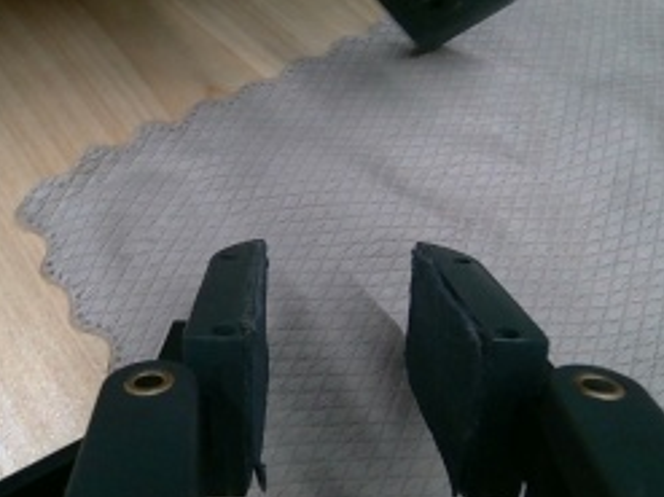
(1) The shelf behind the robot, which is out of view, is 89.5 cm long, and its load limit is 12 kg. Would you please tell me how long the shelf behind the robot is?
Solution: The shelf behind the robot is 89.5 cm long.
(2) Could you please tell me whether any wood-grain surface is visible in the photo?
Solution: Yes, it is.
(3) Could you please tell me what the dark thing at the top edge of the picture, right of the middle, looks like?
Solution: It looks like the corner of a black, angular object, only partly in view.
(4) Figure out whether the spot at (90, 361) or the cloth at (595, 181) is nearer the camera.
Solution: spot at (90, 361)
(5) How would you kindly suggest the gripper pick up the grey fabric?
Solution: Pinch a scalloped edge and lift gently.
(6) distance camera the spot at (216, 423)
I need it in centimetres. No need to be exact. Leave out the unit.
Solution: 7
